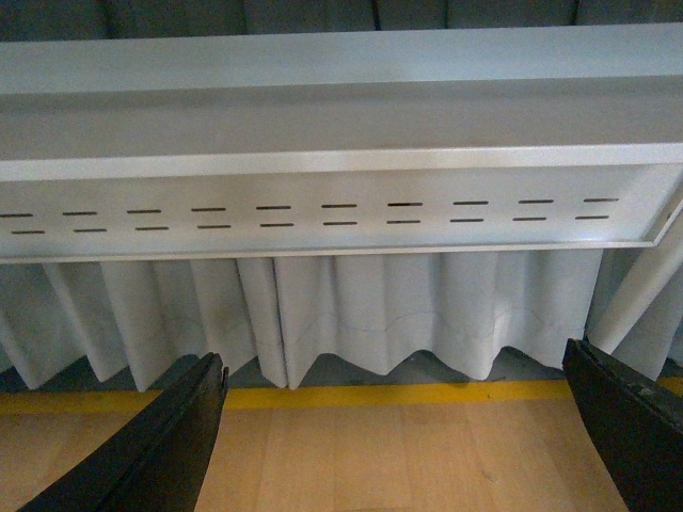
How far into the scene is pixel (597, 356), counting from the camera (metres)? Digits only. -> 0.088
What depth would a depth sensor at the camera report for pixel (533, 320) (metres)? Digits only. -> 0.730
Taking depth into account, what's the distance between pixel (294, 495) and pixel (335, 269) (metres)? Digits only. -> 0.360
